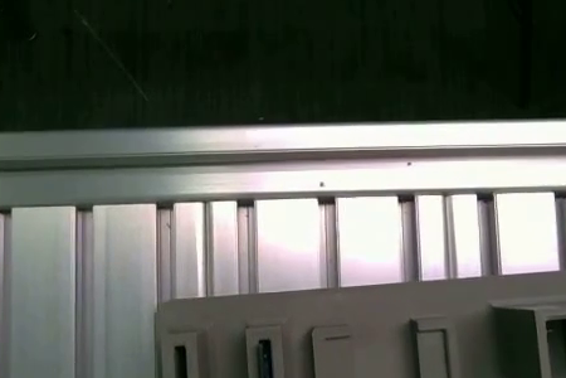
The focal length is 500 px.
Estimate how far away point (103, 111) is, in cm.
102.3
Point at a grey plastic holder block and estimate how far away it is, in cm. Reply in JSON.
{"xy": [184, 352], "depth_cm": 21.6}
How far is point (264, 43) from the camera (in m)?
1.048
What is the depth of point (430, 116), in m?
1.034
